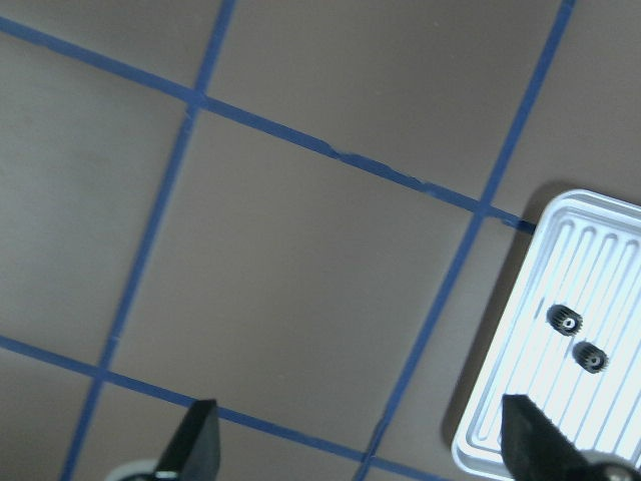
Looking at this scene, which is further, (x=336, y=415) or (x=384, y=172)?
(x=336, y=415)

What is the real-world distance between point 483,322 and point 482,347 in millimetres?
23

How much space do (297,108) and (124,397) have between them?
0.924 ft

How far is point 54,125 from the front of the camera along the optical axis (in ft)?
1.153

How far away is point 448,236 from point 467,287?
1.81 inches

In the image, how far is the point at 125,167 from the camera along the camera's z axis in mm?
359

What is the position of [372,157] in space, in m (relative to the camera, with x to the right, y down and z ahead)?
(0.040, -0.066, 0.363)

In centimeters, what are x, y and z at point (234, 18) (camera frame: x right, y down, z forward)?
(-6.3, -16.4, 34.0)

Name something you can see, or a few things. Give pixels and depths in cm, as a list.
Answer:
- ribbed metal tray [521,361]: 39.7 cm

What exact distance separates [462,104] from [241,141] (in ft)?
0.562

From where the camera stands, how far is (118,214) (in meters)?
0.366

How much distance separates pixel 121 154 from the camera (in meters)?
0.357

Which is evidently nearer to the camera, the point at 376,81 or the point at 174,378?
the point at 376,81

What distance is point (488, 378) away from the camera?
0.398 meters

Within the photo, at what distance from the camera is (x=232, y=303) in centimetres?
38.3

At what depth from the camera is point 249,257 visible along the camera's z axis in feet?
1.233

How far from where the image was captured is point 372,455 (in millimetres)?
415
